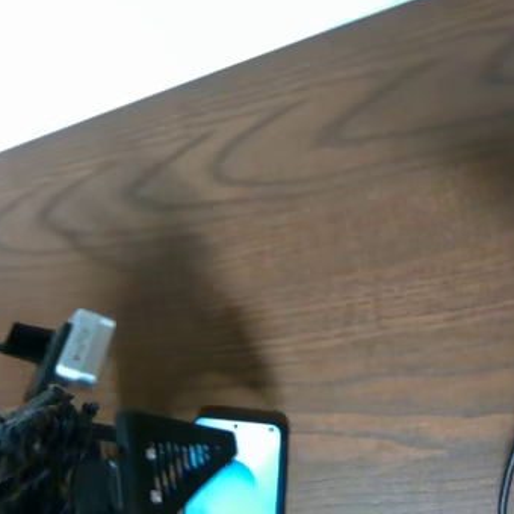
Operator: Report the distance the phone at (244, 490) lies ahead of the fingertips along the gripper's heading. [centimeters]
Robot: 16.3
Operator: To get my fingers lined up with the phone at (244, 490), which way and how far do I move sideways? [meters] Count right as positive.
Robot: -0.043
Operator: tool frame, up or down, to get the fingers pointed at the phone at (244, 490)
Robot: down
